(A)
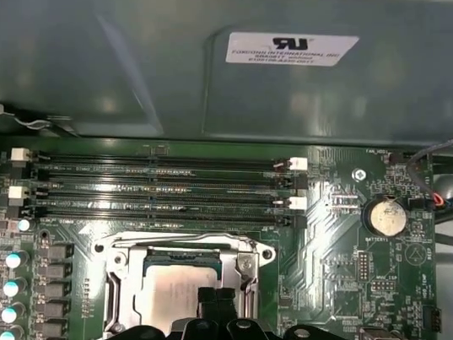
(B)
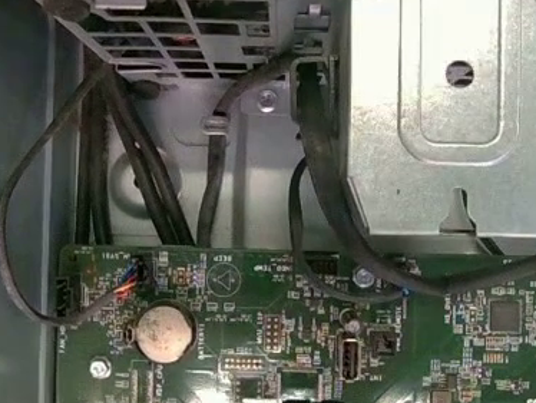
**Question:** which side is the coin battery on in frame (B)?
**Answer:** left

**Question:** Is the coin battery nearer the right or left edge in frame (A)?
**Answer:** right

